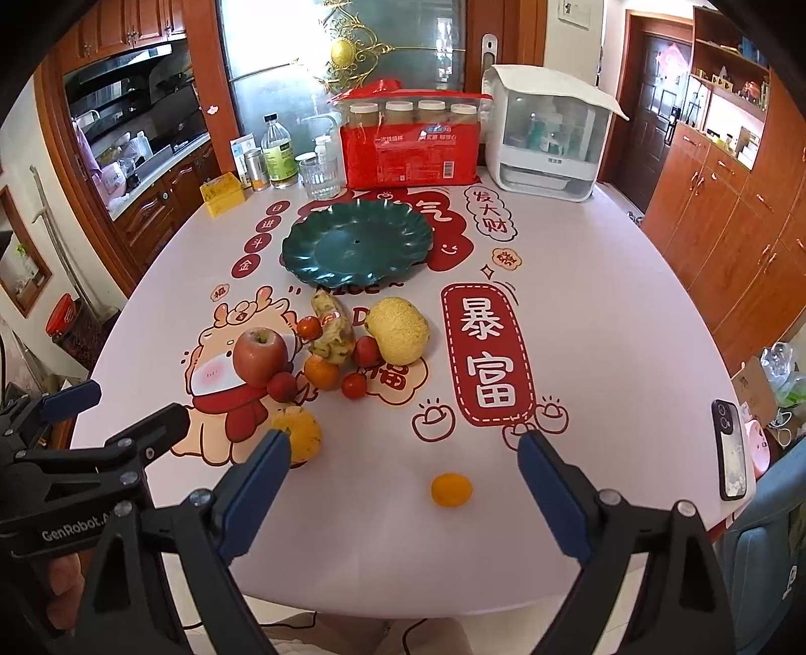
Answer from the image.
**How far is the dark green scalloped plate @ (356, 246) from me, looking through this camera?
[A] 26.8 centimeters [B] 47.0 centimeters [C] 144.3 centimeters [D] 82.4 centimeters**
B

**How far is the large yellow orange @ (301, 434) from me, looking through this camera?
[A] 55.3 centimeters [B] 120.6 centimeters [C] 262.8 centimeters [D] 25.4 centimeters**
D

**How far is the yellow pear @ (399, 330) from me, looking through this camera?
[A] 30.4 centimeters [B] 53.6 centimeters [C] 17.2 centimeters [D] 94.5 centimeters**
A

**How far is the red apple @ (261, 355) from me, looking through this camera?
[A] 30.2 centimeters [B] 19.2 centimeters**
A

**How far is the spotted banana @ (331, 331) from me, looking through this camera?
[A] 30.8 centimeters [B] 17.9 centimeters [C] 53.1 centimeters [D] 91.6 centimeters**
A

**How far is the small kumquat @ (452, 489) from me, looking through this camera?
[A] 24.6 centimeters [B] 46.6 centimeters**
A

